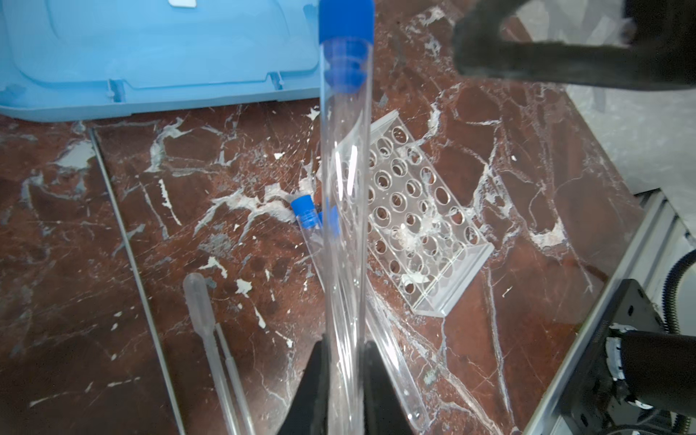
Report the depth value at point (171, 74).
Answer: 17.3 cm
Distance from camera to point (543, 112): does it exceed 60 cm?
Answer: No
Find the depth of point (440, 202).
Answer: 23.6 cm
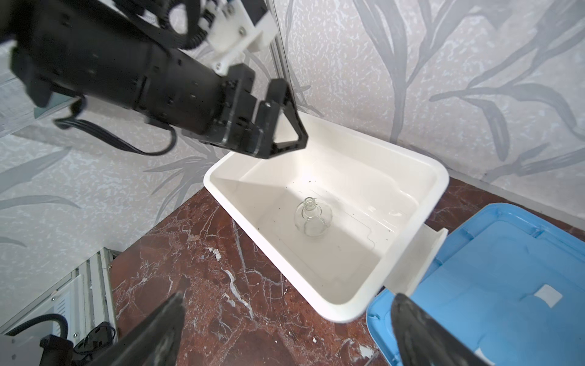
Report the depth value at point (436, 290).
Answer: 32.7 cm
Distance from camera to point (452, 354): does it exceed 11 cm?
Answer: No
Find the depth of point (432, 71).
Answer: 39.4 cm
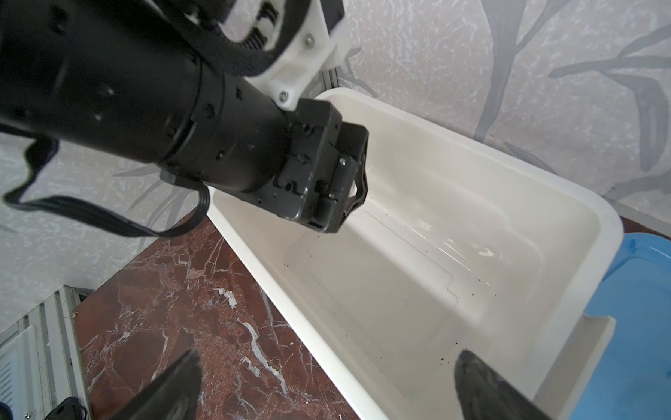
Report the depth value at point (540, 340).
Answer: 16.5 cm
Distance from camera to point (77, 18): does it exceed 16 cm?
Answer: No
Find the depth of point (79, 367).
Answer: 38.1 cm
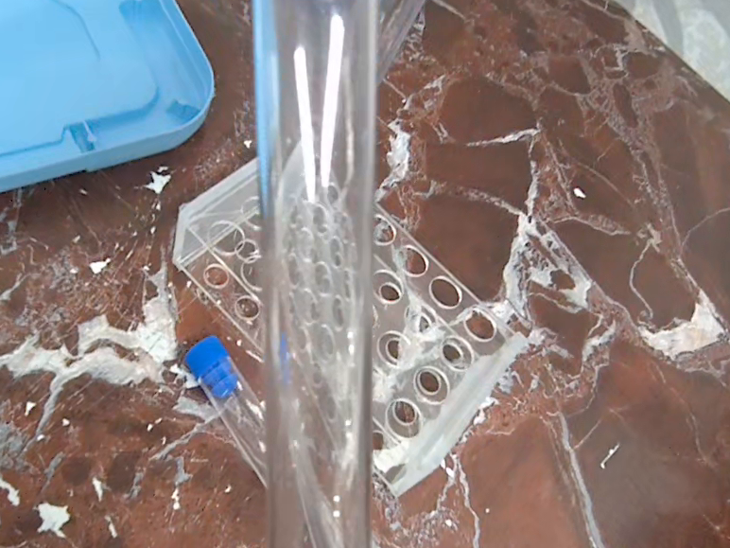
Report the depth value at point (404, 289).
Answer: 30.7 cm
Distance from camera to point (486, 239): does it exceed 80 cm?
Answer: No
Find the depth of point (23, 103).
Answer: 27.7 cm
